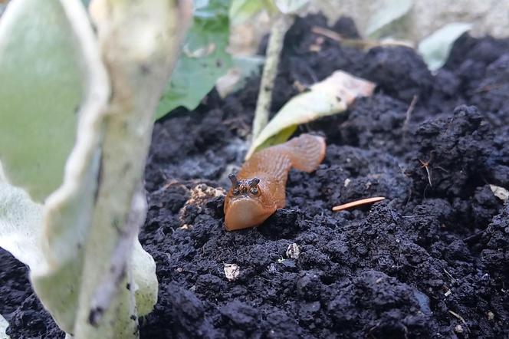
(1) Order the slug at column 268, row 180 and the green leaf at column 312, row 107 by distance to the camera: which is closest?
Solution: The slug
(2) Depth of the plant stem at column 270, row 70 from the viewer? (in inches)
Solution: Approximately 14 in
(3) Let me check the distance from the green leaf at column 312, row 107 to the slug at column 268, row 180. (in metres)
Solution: Approximately 0.06 m
